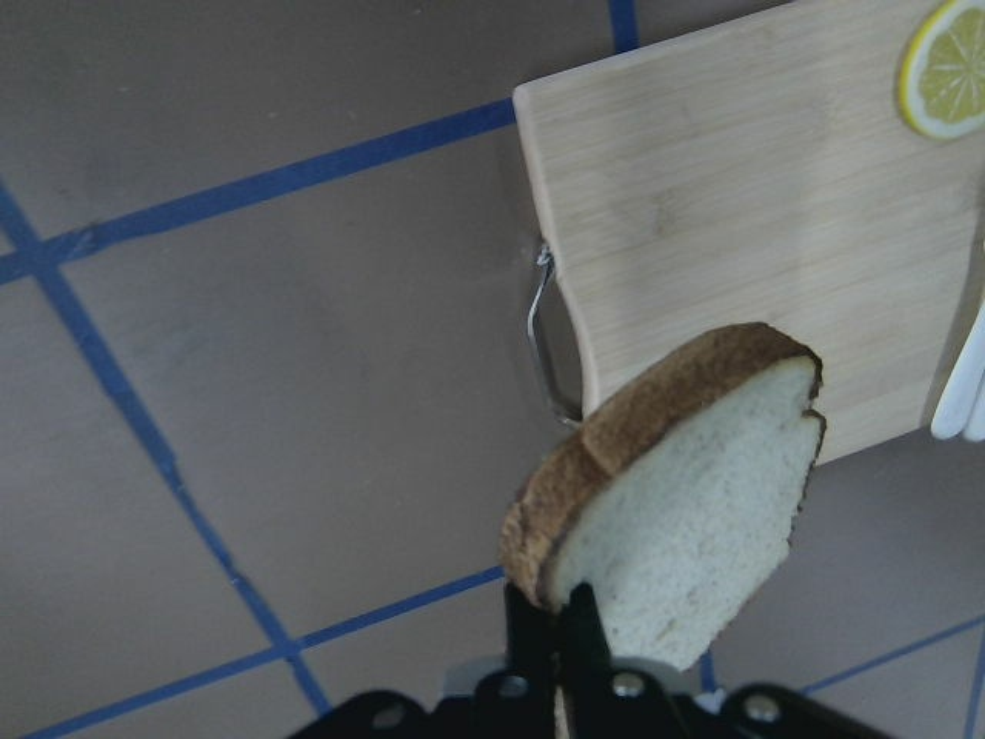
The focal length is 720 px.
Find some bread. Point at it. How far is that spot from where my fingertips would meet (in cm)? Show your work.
Where the fingertips would meet: at (548, 627), depth ≈ 16.0 cm
Bread: at (665, 507), depth ≈ 15.7 cm
Forward = object depth - fingertip depth = 15.7 - 16.0 = -0.3 cm
Right of the fingertips ≈ 2.6 cm
Down from the fingertips ≈ -2.7 cm
Straight-line distance = √(forward² + right² + down²) = √((-0.3)² + 2.6² + (-2.7)²) = 3.8 cm
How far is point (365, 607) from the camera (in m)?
0.419
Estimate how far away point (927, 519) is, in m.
0.485
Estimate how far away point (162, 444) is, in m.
0.342
